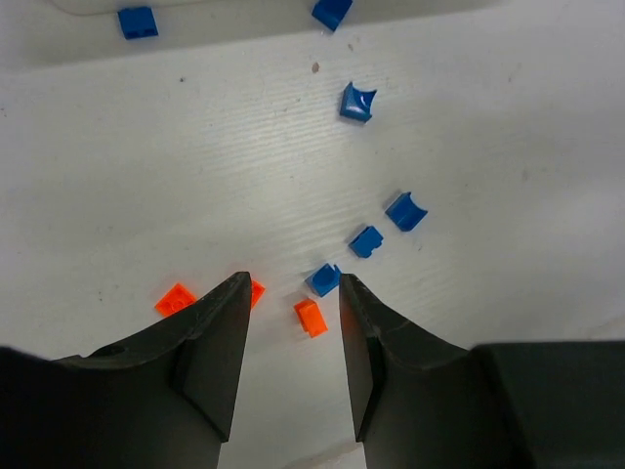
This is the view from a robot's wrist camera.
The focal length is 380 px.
For the blue brick at pixel (138, 23), the stationary target, which direction must the partly hidden orange lego at pixel (261, 290) be moved horizontally in the image? Answer: Left
In the image, should the partly hidden orange lego at pixel (261, 290) move up or down to reach the blue brick at pixel (138, 23)? Answer: Up
